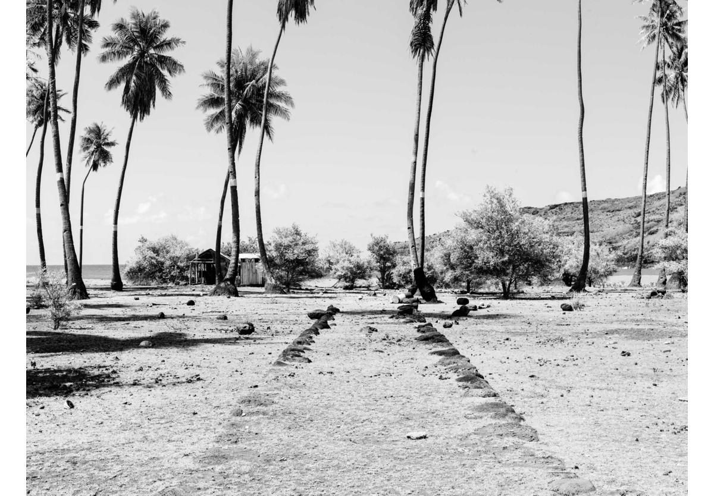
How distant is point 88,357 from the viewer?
10.4m

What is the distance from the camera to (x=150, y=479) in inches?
182

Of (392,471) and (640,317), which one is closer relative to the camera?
(392,471)

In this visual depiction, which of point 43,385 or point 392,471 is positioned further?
point 43,385

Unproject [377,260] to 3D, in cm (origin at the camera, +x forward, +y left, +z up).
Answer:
(5150, -164, -102)

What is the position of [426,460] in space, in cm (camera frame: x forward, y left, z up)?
(511, -55, -168)

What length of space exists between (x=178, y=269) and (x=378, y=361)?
4772 centimetres

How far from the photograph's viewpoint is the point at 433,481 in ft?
15.2

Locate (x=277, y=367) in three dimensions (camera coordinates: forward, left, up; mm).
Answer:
(9312, 1145, -1720)

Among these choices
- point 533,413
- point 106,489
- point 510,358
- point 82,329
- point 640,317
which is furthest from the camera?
point 640,317

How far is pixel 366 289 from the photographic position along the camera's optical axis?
46.4 meters

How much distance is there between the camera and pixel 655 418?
6492 mm

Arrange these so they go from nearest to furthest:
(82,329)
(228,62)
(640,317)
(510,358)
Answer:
(510,358) < (82,329) < (640,317) < (228,62)

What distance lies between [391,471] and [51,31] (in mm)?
22449

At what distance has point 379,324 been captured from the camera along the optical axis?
1666cm

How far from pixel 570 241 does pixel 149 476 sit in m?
48.5

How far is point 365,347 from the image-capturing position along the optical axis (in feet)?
39.2

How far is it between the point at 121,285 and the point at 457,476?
1460 inches

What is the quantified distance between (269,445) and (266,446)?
0.04m

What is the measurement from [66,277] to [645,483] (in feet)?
45.8

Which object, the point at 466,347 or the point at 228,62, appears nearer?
the point at 466,347

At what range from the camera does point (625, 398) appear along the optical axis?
294 inches

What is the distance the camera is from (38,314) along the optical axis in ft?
58.0
